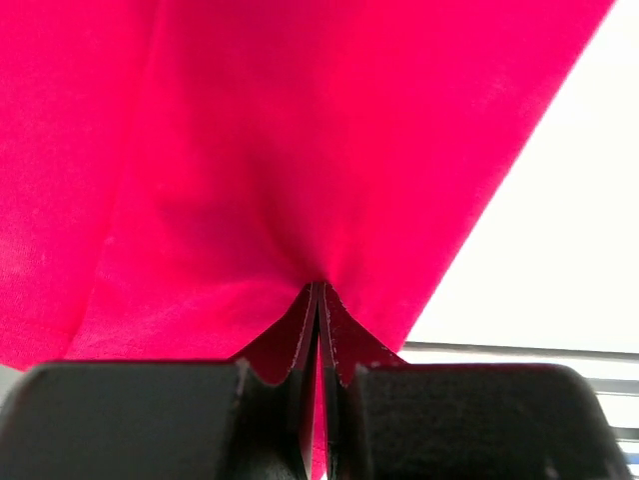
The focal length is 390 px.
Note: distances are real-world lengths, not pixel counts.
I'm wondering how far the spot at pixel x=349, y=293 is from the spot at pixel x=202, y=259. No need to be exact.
6 centimetres
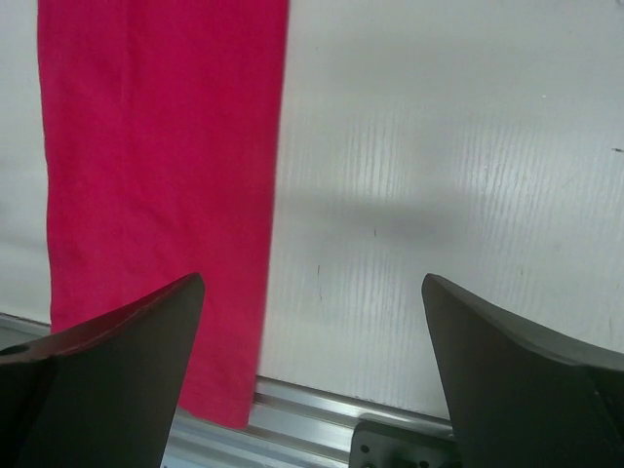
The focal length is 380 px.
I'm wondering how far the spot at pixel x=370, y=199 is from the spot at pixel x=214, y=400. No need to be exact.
19 centimetres
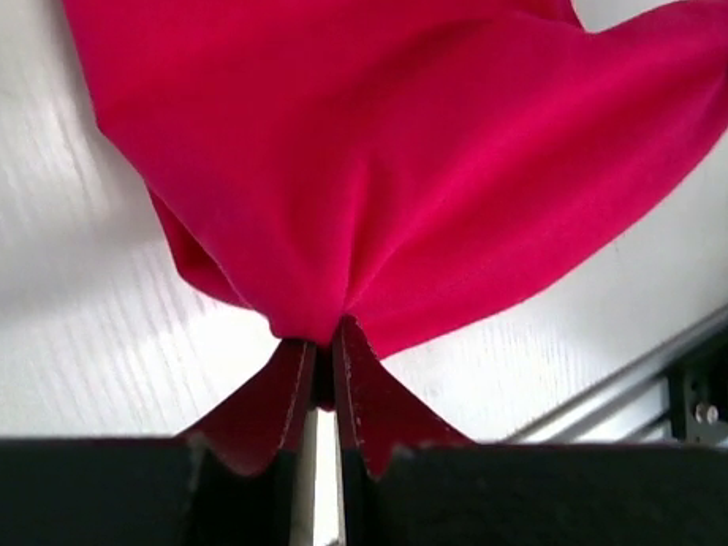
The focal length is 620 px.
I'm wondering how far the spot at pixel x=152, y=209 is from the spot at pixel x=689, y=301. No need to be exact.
32 centimetres
